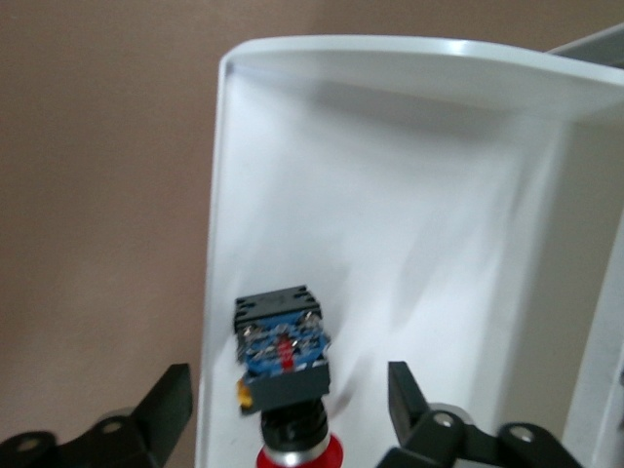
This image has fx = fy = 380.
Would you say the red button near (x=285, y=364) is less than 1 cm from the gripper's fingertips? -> No.
